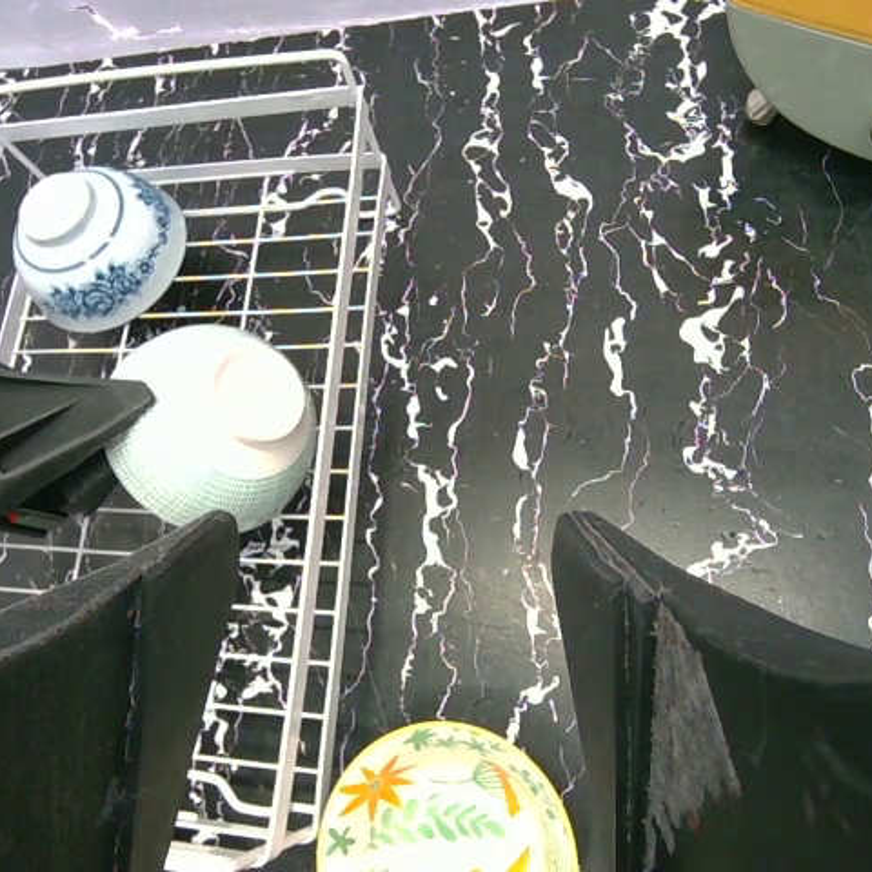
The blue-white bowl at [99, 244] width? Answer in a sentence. To grasp the blue-white bowl at [99, 244], the gripper must open about 102 mm.
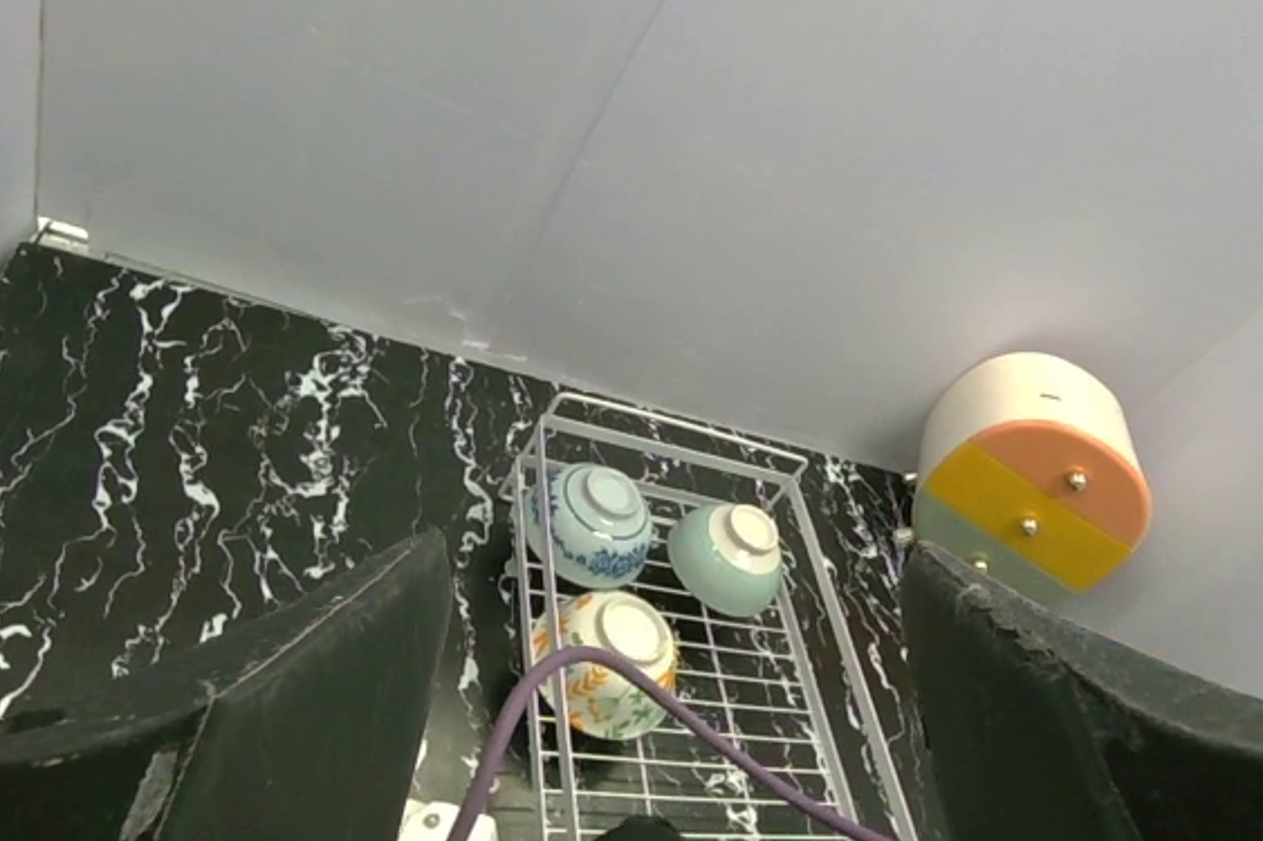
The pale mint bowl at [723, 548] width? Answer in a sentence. To grasp the pale mint bowl at [723, 548], the gripper must open about 96 mm.
